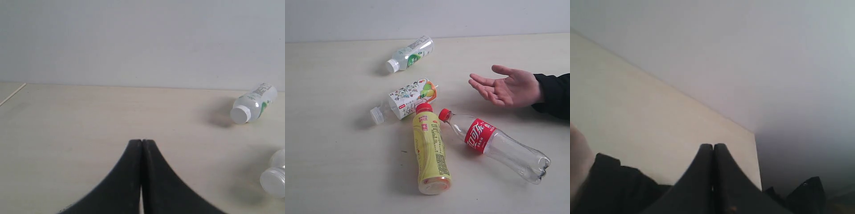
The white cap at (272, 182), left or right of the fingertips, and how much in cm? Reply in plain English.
Just about 19.1 cm to the right.
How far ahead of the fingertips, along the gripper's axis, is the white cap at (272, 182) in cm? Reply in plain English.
The white cap at (272, 182): 16.0 cm.
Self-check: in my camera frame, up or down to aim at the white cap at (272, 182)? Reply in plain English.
Shift down, then it points at the white cap at (272, 182).
